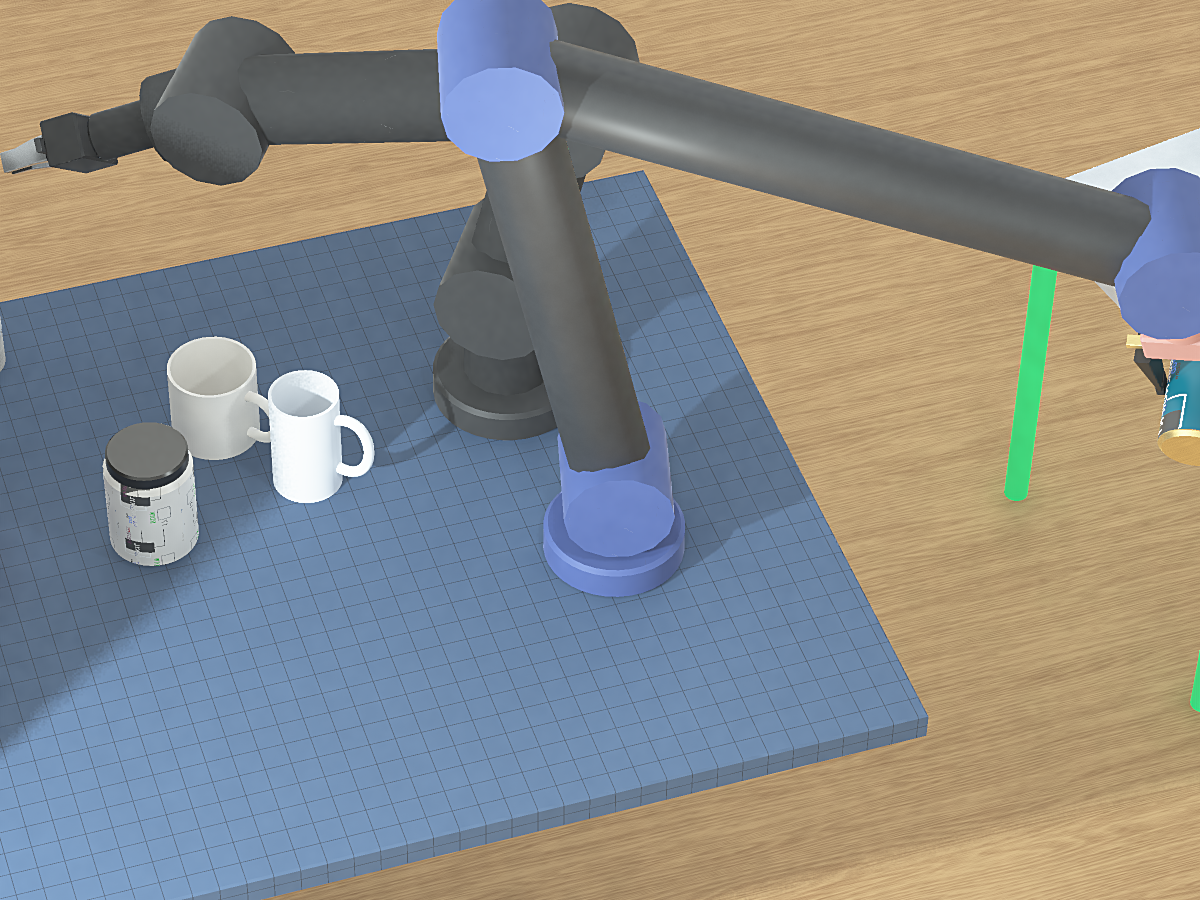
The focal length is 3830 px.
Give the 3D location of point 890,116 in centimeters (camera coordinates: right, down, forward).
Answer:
(38.3, -44.0, 505.3)

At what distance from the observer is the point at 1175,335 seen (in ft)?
10.669

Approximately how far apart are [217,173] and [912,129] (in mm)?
1639

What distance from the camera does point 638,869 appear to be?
163.02 inches

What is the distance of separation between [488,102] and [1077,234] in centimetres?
51.0

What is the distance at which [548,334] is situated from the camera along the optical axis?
3.321 meters

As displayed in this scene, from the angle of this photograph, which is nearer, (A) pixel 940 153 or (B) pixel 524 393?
(A) pixel 940 153

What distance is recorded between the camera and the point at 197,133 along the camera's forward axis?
3568mm

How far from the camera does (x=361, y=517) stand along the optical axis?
358.6 centimetres

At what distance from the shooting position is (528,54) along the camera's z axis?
10.189ft

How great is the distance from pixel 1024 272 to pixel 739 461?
1280 mm

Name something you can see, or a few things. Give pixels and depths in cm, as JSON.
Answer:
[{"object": "jar", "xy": [150, 494], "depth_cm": 346.6}]

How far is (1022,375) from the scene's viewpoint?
441.3cm

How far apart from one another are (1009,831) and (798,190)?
1220mm

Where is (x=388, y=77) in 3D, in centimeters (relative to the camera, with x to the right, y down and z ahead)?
(-19.2, -33.8, 347.7)

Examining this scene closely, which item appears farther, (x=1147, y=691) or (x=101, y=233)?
(x=101, y=233)

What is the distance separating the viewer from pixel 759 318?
15.648 ft

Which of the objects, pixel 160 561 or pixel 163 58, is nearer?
pixel 160 561
